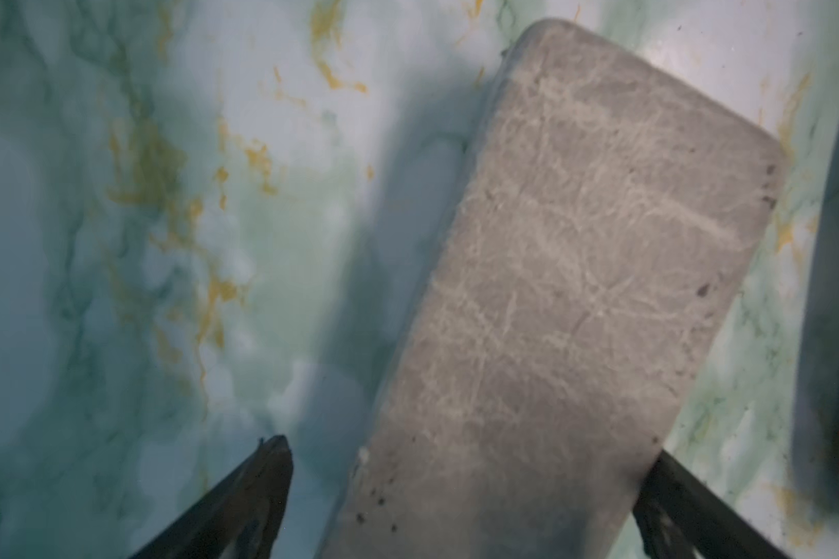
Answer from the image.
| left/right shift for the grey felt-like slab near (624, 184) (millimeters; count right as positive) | 34 |
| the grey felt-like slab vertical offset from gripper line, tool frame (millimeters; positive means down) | -69 |
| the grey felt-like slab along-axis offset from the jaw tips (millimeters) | 6 |
